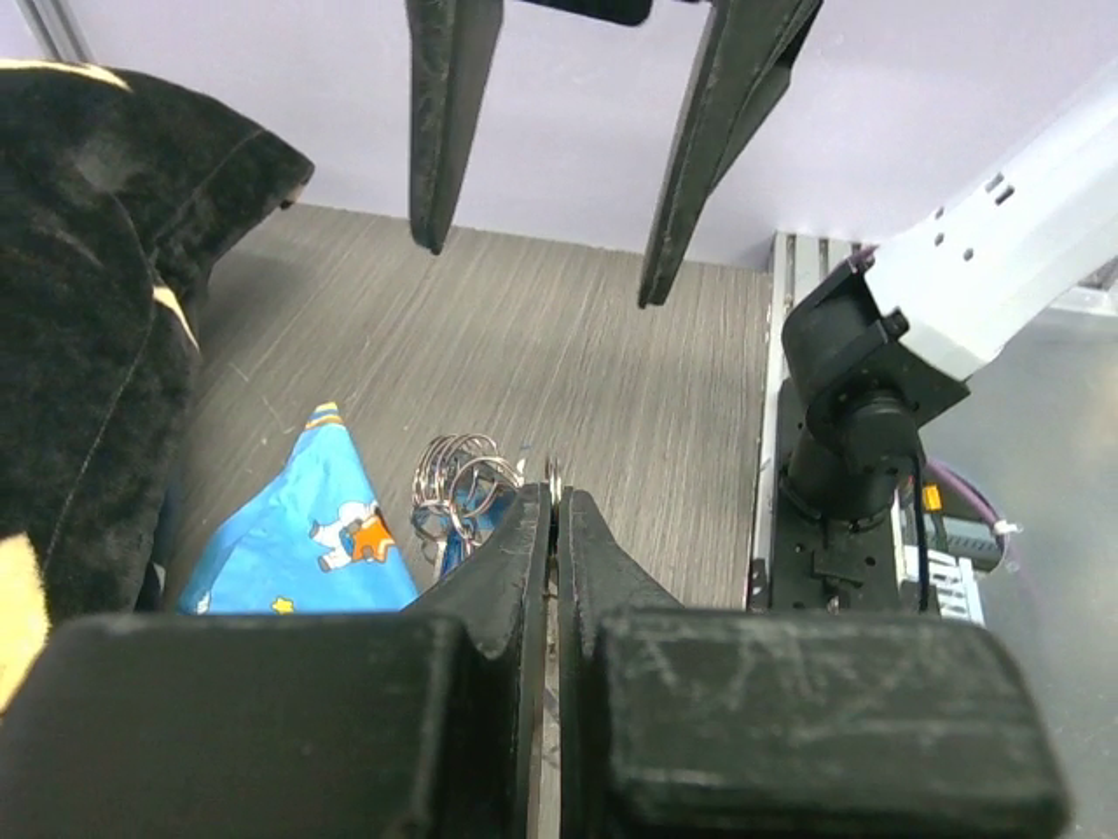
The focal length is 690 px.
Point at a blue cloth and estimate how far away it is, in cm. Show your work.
Location: (308, 546)
Endpoints: (191, 580), (377, 500)
Apparent size = √((377 - 191)² + (580 - 500)²) = 202 px
True size ≈ 11.2 cm
Depth = focal length × true size / apparent size = 690 × 11.2 / 202 = 38.3 cm
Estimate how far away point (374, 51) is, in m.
0.628
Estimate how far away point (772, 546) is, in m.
0.407
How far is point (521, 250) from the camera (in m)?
0.635
